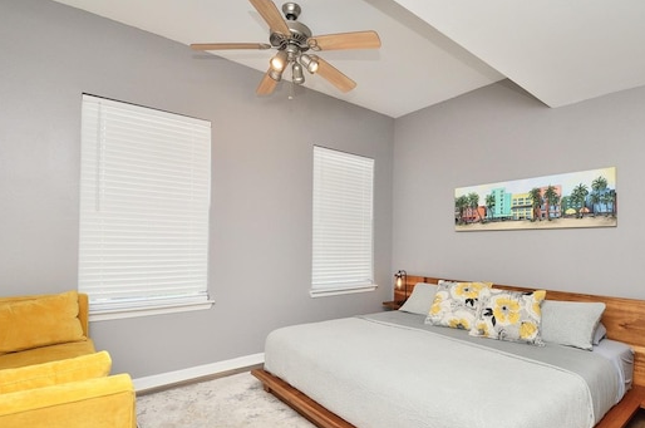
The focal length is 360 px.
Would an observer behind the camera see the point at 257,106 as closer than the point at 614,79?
No

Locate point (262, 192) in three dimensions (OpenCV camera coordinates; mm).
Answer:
(-624, -225, 3943)

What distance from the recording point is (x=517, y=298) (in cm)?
293

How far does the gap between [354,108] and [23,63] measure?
10.6ft

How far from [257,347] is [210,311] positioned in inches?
26.4

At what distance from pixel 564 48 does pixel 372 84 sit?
2.01 metres

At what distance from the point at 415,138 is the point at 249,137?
2.26 meters

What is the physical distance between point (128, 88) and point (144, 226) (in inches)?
46.6

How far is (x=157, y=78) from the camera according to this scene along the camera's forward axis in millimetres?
3383

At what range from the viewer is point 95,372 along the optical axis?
134cm

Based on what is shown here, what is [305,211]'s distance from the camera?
4250 mm

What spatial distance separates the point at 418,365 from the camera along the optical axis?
218cm

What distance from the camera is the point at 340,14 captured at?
281 cm

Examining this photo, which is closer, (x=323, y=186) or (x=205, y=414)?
(x=205, y=414)

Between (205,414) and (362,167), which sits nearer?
(205,414)

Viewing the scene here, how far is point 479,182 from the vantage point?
158 inches

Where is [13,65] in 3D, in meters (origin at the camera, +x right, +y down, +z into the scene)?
(-2.23, -1.07, 2.83)

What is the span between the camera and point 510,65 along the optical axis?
270cm

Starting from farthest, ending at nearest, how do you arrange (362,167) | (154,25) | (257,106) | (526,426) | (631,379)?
(362,167)
(257,106)
(154,25)
(631,379)
(526,426)

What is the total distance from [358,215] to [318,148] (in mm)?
1024

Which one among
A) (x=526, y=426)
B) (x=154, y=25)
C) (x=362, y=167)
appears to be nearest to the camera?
(x=526, y=426)

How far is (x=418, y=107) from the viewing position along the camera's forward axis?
15.5 ft

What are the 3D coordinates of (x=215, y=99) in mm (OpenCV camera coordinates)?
(-1038, -1118, 3677)
